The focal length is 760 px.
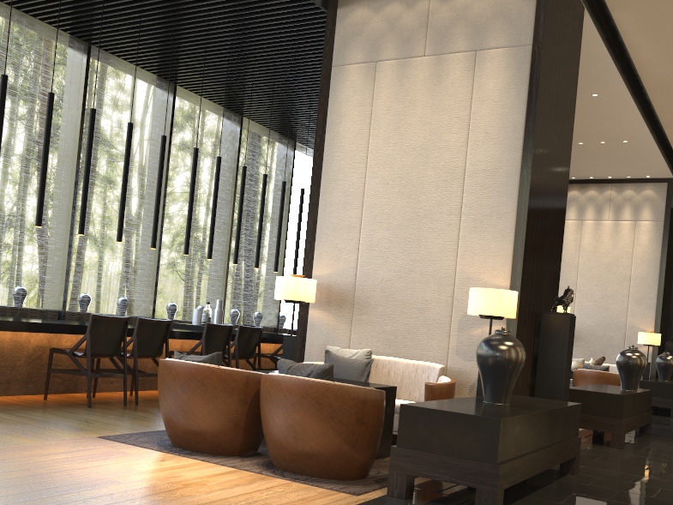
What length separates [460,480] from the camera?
394 centimetres

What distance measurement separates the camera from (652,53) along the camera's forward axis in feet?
29.8

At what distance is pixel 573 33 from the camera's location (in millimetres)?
7267

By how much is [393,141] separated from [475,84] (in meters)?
0.86

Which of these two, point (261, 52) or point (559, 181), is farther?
point (261, 52)

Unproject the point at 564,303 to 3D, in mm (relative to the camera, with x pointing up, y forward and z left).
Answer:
(-441, 6616, -1974)

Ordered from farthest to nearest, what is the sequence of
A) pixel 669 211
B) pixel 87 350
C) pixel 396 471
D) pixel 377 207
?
pixel 669 211 → pixel 377 207 → pixel 87 350 → pixel 396 471

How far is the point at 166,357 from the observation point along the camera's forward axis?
7432 mm

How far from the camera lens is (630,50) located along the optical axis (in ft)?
29.7

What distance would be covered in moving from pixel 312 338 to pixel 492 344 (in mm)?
2696

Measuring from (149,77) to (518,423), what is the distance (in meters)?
7.50

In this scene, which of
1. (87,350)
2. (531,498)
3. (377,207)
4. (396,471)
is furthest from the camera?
(377,207)

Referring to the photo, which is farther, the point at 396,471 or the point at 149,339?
the point at 149,339

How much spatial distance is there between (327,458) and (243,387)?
778mm

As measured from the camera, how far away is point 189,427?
4809 mm

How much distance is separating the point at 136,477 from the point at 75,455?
2.11 feet

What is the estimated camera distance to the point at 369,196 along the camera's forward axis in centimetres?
705

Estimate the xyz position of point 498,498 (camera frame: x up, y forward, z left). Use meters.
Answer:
(-1.27, 3.86, -0.84)

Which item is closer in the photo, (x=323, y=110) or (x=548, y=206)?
(x=548, y=206)

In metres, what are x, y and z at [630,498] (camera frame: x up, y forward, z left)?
(-1.56, 4.75, -1.86)

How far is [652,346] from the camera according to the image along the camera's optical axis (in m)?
13.9

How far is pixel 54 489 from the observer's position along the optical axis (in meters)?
3.57

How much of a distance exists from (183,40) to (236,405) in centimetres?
524
